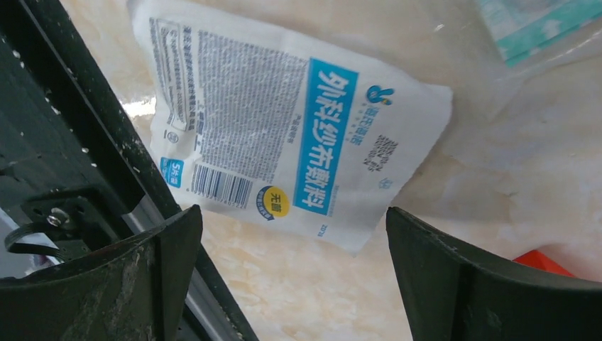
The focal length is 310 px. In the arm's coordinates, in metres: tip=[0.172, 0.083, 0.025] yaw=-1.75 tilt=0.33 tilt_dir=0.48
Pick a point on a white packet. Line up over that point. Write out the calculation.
White packet: at (297, 128)
Where the gripper would land: (293, 212)
Error right in the image ≈ 0.002 m
Error up in the image ≈ 0.046 m
Image right, in the arm's axes = (cos(yaw), sin(yaw)) = (cos(-1.75), sin(-1.75)) = (-0.178, -0.984)
Image up, in the arm's axes = (-sin(yaw), cos(yaw)) = (0.984, -0.178)
Move = error right · image right + error up · image up = 0.002 · (-0.178, -0.984) + 0.046 · (0.984, -0.178) = (0.045, -0.010) m
Target = tip + move = (0.172, 0.083) + (0.045, -0.010) = (0.217, 0.073) m
Distance to move = √(0.045² + (-0.010)²) = 0.046 m
Lined up before moving (within 0.02 m)? 0.046 ≥ 0.02, so no
